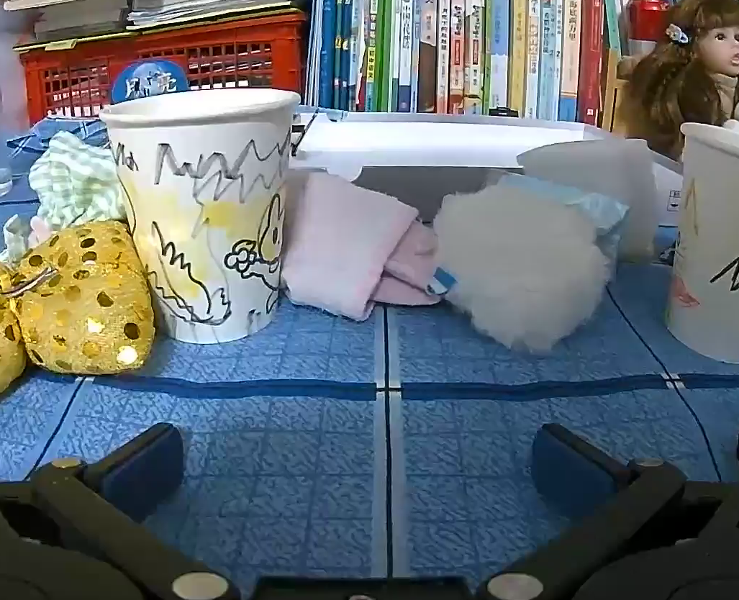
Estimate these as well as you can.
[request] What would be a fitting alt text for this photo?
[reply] A gripper faces a blue-covered table holding paper cups, soft cloth items and a fluffy puff, with books and a doll behind.
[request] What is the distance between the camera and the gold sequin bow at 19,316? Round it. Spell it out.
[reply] Sixteen centimetres
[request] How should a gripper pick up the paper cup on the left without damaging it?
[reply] Grip its sides gently so that the thin paper wall isn't crushed.
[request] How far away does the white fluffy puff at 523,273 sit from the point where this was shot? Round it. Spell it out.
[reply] Nineteen centimetres
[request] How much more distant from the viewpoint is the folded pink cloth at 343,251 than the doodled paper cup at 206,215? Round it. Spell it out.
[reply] Four centimetres
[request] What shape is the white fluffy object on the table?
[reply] It is roughly round, like a soft ball with fuzzy edges.
